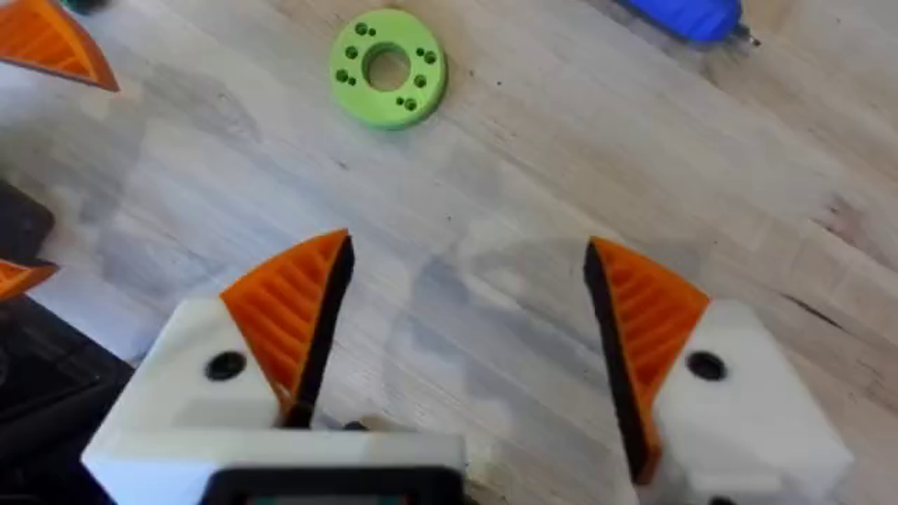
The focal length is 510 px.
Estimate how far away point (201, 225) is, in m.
0.42
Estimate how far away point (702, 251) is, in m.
0.40
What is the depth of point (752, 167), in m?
0.40
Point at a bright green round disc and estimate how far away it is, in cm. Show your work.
Location: (385, 30)
Opposite edges: (330, 68), (445, 68)
Size in pixels = 445 - 330 = 115 px
Physical size ≈ 8.9 cm
Depth = focal length · physical size / size in pixels = 510 · 8.9 / 115 = 39.5 cm
